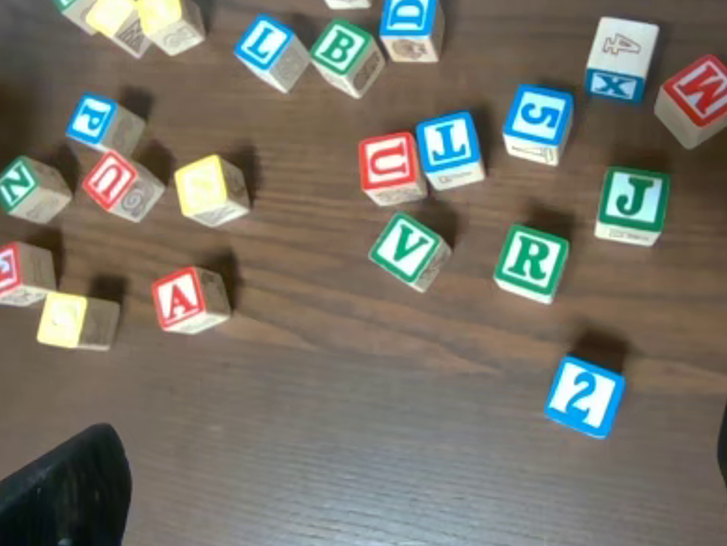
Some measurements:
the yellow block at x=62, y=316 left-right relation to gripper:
left
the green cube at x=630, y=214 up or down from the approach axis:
down
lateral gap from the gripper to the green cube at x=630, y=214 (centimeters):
right: 10.8
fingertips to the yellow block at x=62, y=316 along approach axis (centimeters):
23.6
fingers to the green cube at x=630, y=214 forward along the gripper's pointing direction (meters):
0.199
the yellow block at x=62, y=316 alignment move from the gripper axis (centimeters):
left: 20.6; down: 12.2
